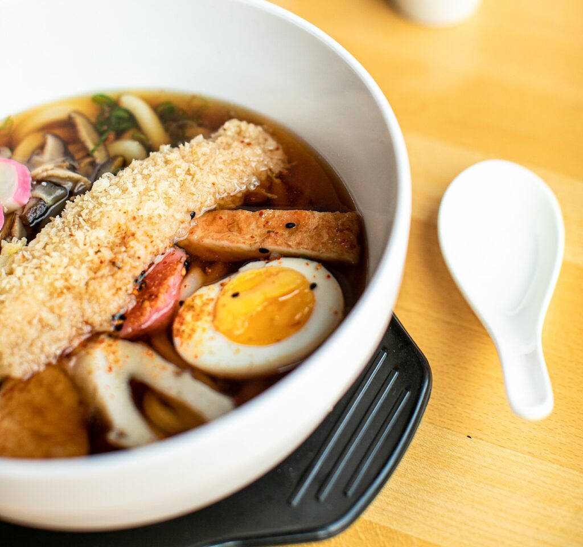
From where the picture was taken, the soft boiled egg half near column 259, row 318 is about 274 millimeters away.
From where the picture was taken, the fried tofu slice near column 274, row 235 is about 298 millimeters away.
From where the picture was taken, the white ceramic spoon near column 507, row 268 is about 311 millimeters away.
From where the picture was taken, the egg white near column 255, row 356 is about 270 millimeters away.
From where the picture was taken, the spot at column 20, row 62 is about 335 millimeters away.
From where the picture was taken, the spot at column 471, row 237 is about 320 millimeters away.
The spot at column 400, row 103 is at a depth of 379 millimeters.
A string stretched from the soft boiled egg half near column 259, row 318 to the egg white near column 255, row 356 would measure 13 millimeters.
